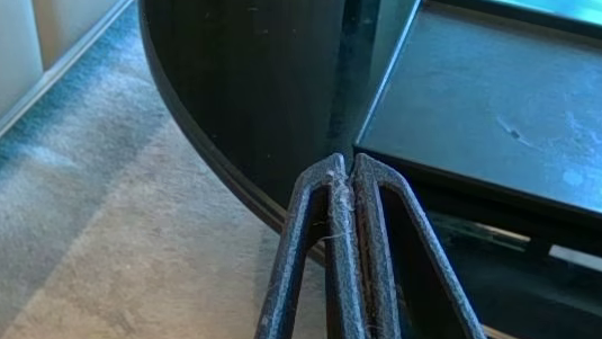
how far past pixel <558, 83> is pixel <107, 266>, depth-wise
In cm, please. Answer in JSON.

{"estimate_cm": 38.7}

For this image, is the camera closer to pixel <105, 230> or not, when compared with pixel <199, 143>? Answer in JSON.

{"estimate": false}

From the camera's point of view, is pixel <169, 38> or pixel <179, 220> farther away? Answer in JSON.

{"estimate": "pixel <179, 220>"}

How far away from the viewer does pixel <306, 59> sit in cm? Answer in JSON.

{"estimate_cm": 62.7}

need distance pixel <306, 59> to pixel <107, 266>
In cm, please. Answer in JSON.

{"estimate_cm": 52.0}

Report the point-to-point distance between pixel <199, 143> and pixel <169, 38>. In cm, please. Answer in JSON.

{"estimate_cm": 13.2}

